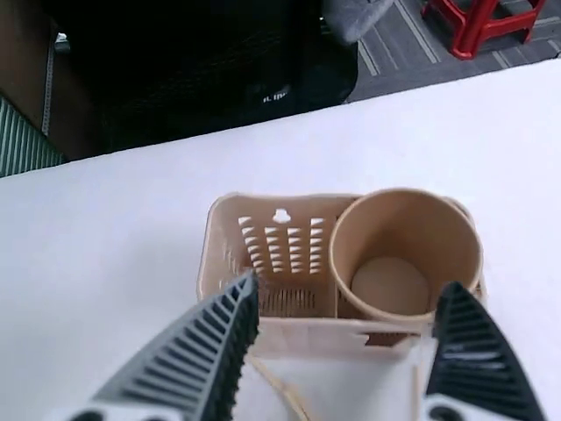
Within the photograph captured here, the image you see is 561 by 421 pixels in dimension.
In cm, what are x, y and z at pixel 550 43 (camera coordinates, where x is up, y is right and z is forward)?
(61.1, 98.7, 143.6)

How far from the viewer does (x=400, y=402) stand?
314mm

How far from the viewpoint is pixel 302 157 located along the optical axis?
432mm

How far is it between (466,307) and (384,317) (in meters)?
0.101

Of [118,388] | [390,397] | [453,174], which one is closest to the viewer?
[118,388]

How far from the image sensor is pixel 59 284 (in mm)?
393

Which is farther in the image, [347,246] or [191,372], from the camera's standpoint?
[347,246]

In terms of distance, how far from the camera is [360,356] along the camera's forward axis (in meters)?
0.326

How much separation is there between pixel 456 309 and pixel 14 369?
15.65 inches

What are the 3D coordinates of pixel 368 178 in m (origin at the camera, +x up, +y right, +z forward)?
(0.034, 0.091, 0.407)

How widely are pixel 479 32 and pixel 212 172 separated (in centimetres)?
132.4

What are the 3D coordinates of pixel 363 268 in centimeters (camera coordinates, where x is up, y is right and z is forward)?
(-4.0, 5.8, 27.7)

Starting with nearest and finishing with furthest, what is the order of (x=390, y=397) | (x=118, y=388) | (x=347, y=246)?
(x=118, y=388) → (x=347, y=246) → (x=390, y=397)

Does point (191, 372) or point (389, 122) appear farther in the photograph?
point (389, 122)

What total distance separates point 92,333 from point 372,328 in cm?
27.2

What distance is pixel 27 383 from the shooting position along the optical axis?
350 mm

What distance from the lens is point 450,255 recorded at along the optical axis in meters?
0.227

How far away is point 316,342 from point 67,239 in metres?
0.290

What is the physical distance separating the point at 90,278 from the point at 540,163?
1.524ft

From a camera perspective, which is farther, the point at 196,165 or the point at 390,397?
the point at 196,165

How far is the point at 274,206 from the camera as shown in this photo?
0.255 metres

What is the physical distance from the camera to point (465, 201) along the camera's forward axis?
1.273 ft

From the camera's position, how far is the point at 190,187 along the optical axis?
0.434 metres
